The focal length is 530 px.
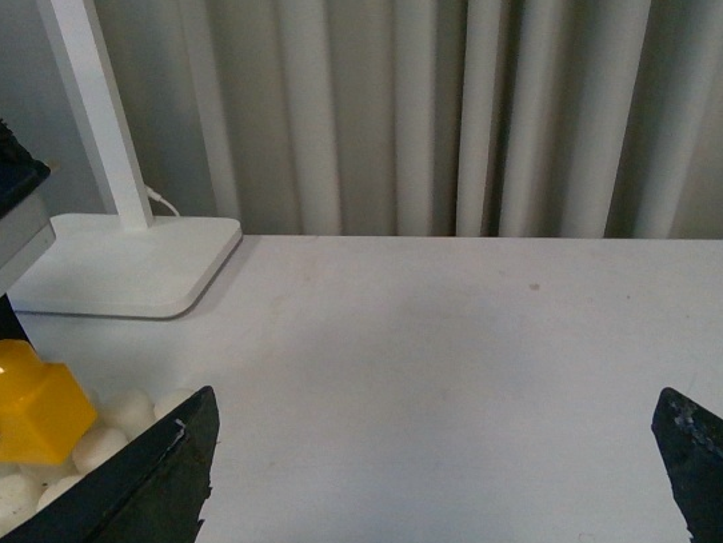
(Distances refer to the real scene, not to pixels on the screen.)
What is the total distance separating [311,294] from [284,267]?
0.181 ft

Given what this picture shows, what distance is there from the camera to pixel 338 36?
513 millimetres

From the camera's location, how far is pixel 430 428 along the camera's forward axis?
323mm

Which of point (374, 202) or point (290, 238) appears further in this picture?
point (374, 202)

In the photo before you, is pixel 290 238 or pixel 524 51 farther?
pixel 290 238

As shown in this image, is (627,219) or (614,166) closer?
(614,166)

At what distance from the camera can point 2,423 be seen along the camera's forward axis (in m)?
0.23

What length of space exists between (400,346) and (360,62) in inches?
11.59

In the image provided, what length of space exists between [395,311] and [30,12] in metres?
0.46

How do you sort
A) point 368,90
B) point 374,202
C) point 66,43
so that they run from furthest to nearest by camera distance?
point 374,202 → point 368,90 → point 66,43

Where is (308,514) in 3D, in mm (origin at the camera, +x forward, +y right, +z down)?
(275, -27, 127)

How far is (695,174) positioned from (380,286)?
0.33m

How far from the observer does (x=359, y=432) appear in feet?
1.06

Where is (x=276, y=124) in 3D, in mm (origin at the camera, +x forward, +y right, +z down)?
(571, -90, -156)

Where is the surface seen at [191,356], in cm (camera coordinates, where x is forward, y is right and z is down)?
(39.2, -12.4, 6.3)

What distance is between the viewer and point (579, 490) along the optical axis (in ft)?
0.92

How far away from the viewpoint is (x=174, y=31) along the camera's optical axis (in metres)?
0.53

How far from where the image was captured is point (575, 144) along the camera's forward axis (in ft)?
1.68

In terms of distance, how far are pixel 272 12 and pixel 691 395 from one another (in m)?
0.48

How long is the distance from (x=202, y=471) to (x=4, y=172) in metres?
0.18

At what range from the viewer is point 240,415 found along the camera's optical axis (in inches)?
13.35

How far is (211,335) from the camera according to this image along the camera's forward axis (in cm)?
41.4

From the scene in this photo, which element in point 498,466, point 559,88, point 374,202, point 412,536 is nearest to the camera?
point 412,536
